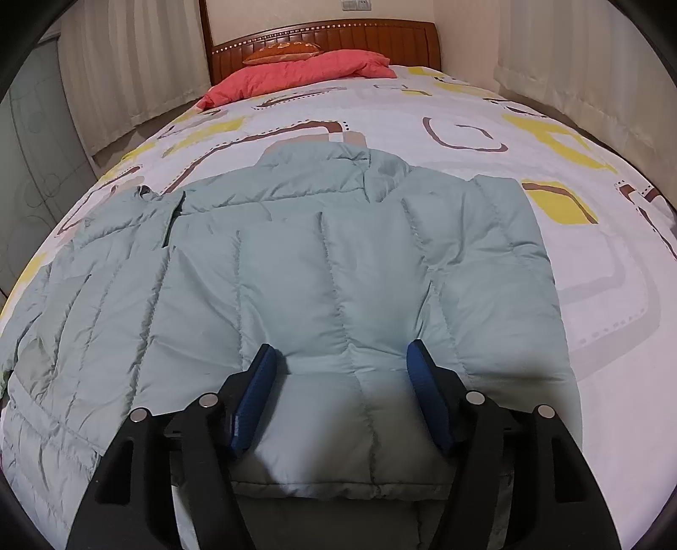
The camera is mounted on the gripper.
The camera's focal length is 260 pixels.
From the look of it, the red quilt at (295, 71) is 82.6 centimeters from the camera.
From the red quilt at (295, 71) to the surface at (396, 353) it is 120.8 centimeters.
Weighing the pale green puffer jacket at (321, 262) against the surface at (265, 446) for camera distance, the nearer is the surface at (265, 446).
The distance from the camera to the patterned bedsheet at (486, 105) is 47.3 centimeters.
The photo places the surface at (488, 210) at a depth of 14.1 centimeters.
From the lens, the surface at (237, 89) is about 84.5 centimeters away.
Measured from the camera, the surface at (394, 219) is 15.2 centimeters away.
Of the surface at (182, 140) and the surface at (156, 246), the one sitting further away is the surface at (182, 140).
